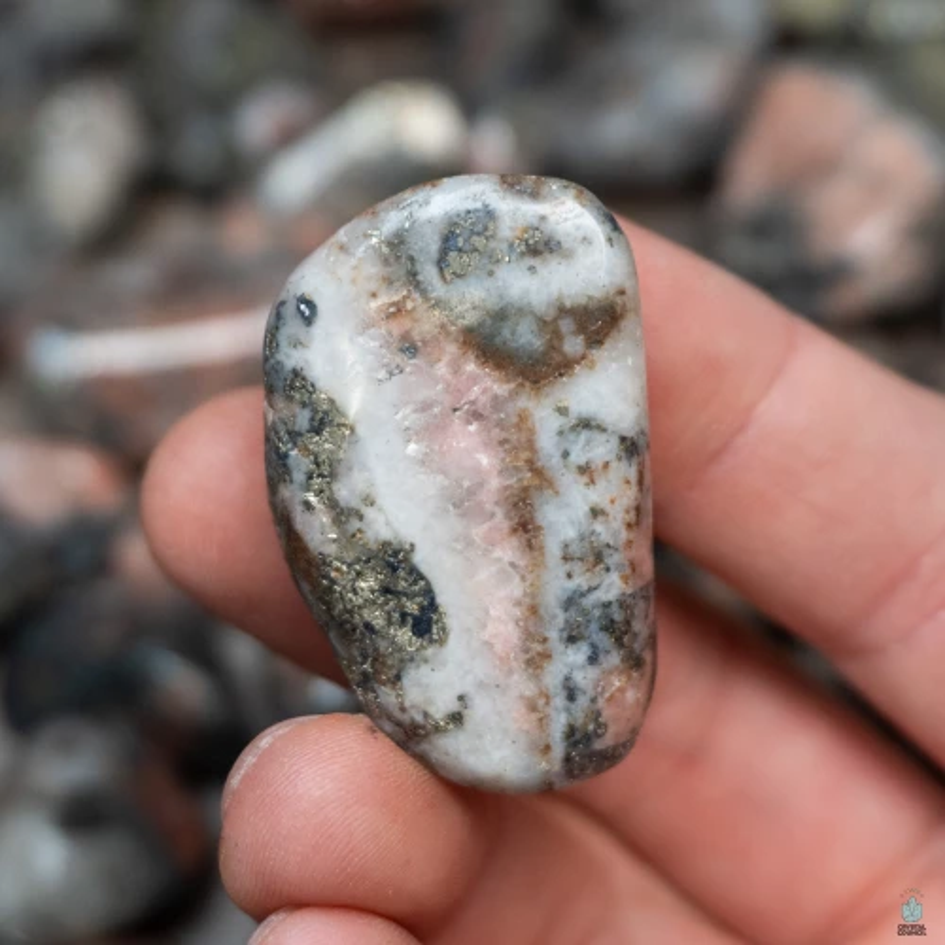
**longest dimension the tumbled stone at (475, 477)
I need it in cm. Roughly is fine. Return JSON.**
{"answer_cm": 4}

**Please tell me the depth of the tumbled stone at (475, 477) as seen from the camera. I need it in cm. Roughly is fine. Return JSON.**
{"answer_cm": 11}

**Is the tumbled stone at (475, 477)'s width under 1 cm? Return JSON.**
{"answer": false}

